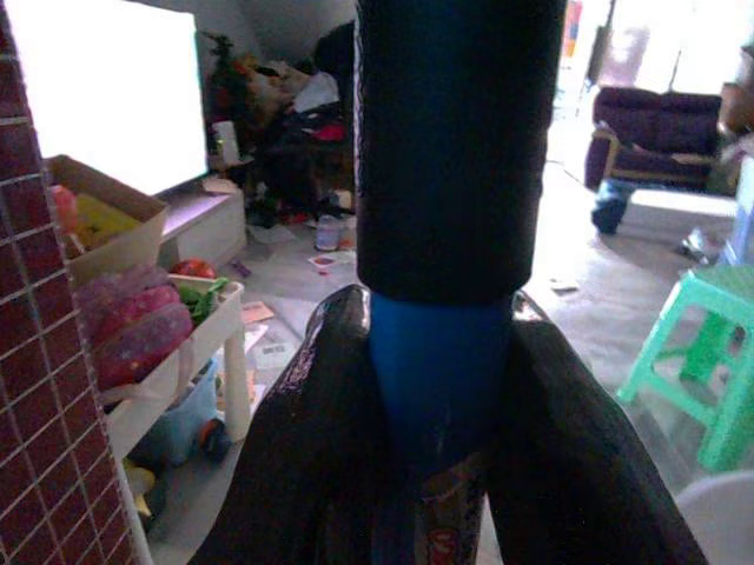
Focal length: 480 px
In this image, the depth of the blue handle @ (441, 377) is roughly 6 cm.
